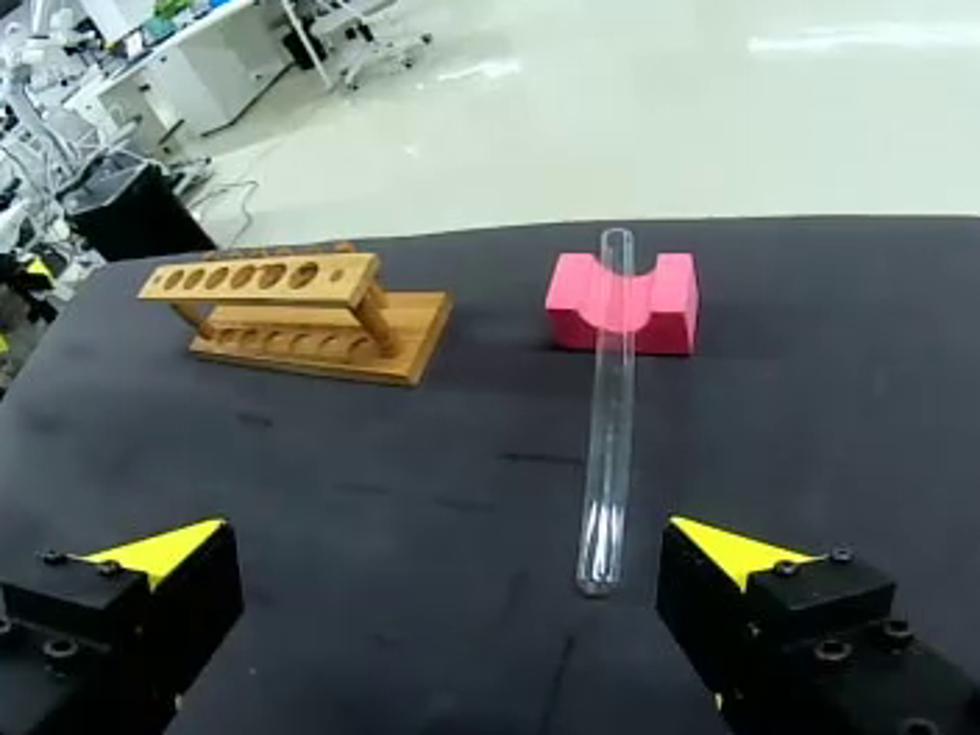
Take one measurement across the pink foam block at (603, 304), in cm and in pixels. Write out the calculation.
Physical size ~ 8.2 cm
Edges: (547, 304), (697, 304)
Apparent size = 697 - 547 = 150 px
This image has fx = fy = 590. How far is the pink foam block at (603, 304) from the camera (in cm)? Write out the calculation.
Distance = focal length * physical size / apparent size = 590 * 8.2 / 150 = 32.3 cm
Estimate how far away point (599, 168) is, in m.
1.793
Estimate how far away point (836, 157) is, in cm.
144.4
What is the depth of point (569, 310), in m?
0.316
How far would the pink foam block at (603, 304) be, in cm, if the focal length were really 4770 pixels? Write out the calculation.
Distance = focal length * physical size / apparent size = 4770 * 8.2 / 150 = 260.8 cm
